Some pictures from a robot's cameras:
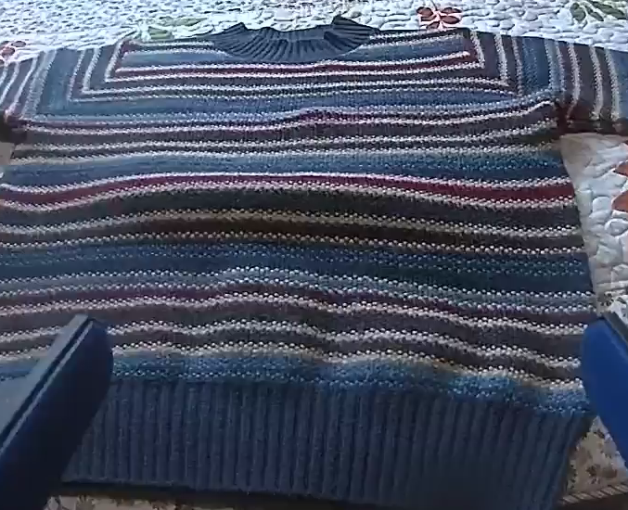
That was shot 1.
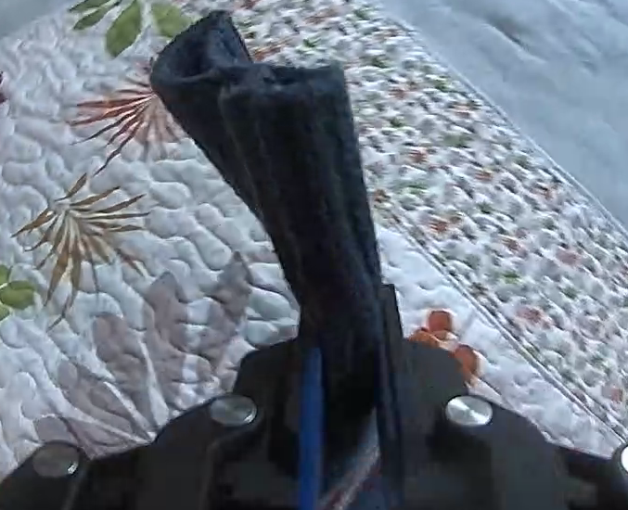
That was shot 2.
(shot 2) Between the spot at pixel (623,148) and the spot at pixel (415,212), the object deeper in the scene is the spot at pixel (623,148).
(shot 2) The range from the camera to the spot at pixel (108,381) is 327 millimetres.
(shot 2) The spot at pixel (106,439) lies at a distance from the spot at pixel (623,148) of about 505 millimetres.
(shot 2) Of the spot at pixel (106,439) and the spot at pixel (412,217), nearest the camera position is the spot at pixel (106,439).
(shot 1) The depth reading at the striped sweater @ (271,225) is 439 millimetres.
